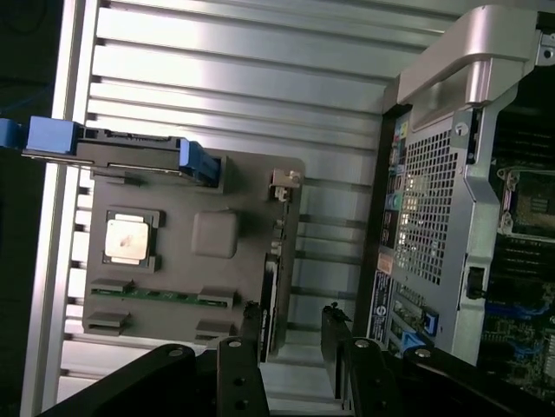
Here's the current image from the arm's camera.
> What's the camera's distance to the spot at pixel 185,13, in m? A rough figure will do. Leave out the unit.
0.36
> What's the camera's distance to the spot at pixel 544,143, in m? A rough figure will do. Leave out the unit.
0.36
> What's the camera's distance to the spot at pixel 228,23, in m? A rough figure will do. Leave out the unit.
0.36
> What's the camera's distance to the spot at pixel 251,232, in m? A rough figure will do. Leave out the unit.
0.37
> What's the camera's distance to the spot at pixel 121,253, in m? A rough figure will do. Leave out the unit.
0.35
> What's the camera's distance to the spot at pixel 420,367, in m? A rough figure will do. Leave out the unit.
0.09
